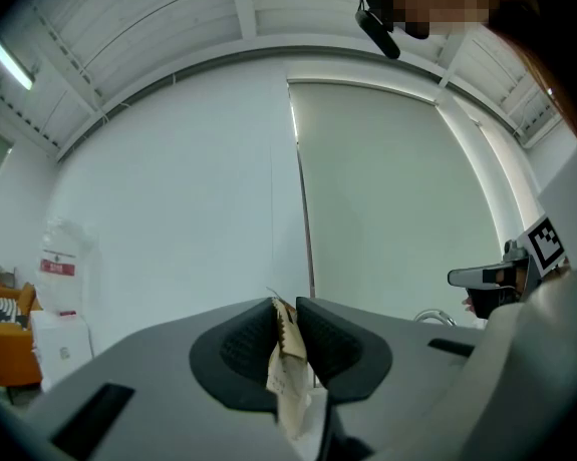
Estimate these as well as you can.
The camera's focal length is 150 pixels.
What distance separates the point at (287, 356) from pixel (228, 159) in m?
Looks like 0.643 m.
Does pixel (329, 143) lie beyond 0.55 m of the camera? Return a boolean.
true
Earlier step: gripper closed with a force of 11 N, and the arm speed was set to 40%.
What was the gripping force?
11 N
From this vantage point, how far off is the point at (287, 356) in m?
Maybe 0.083 m.
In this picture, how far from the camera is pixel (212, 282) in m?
It's about 0.432 m away.
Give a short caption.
Gripper holding a crumpled cream-coloured piece
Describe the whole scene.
Dark gripper jaws hold a crumpled, cream-coloured piece of material above a grey surface. Behind it are tall white walls and a large pale panel under a white beamed ceiling. An orange piece of furniture and a plastic bag are on the left, and another device with a black-and-white square marker is on the right.
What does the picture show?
A wide-angle view of a gripper with dark jaws pinching a crumpled, pale piece of material in a white-walled room.
